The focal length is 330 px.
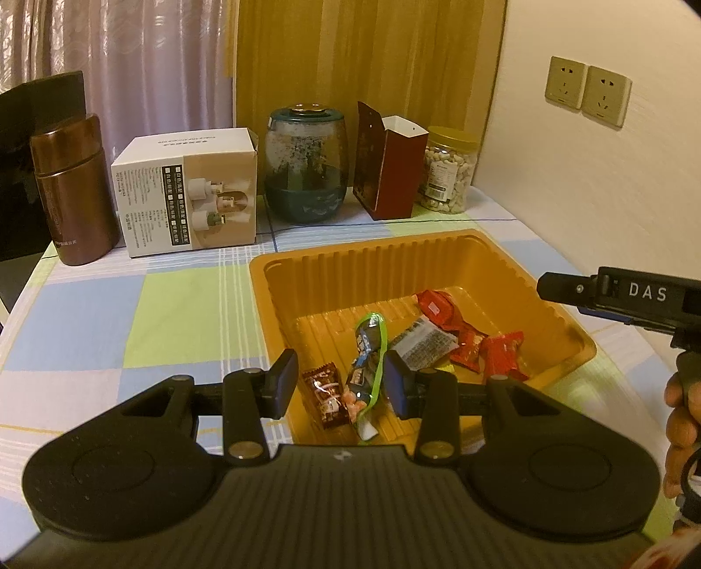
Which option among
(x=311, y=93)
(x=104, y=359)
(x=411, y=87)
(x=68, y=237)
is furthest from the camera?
(x=411, y=87)

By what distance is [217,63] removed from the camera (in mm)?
986

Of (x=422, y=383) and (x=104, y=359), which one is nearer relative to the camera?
(x=422, y=383)

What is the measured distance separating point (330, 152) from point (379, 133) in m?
0.078

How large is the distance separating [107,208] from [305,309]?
318 millimetres

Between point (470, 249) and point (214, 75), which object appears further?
point (214, 75)

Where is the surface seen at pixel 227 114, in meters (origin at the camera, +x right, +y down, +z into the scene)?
(-0.457, -0.644, 1.127)

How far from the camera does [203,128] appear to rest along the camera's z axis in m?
1.148

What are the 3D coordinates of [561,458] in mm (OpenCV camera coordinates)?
(45, 38, 49)

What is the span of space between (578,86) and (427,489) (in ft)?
1.982

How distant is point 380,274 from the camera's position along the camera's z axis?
0.345 m

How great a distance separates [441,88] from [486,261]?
38.1cm

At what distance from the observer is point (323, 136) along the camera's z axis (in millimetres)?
403

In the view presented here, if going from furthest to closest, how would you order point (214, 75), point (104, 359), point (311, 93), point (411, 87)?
point (214, 75)
point (411, 87)
point (311, 93)
point (104, 359)

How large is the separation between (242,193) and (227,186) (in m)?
0.021

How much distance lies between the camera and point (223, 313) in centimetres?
32.5

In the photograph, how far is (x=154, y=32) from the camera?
0.829 m

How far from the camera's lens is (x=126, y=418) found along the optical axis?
0.061 meters

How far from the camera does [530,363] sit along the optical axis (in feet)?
0.960

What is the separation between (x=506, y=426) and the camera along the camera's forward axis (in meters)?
0.064

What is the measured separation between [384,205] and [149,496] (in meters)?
0.486

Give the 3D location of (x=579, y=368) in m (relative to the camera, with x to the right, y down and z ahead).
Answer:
(0.270, 0.104, 0.290)

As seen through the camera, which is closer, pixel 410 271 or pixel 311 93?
pixel 410 271
